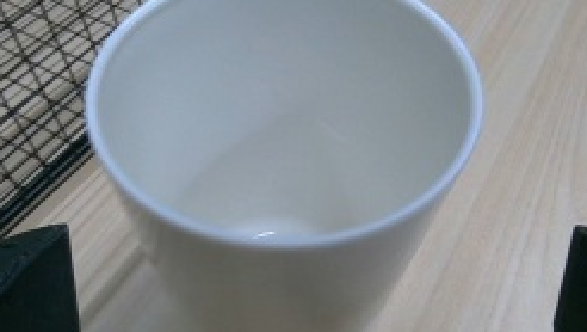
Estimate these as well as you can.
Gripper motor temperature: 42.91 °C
(1) Report the depth value at the white cup seen at (x=285, y=163). Measure in inches. Roughly is fine. Format: JSON
Solution: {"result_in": 6}
(2) Now determine: point (x=232, y=13) or point (x=347, y=285), which is farther from the camera? Format: JSON
Solution: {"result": "point (x=232, y=13)"}
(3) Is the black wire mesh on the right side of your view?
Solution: No, it's on the left.
(4) How far is point (x=306, y=70) from where the picture was taken in inches? Roughly is fine. Format: JSON
Solution: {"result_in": 5}
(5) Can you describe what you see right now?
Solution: I see a white cup from above on a light wood-grain surface, with black wire mesh at the upper left and dark gripper fingers at the lower corners.
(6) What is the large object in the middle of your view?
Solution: A white cup.
(7) Which is nearer to us in this shot, point (x=218, y=316) or point (x=435, y=197)? Format: JSON
Solution: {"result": "point (x=435, y=197)"}
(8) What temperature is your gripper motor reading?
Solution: 42.91 °C
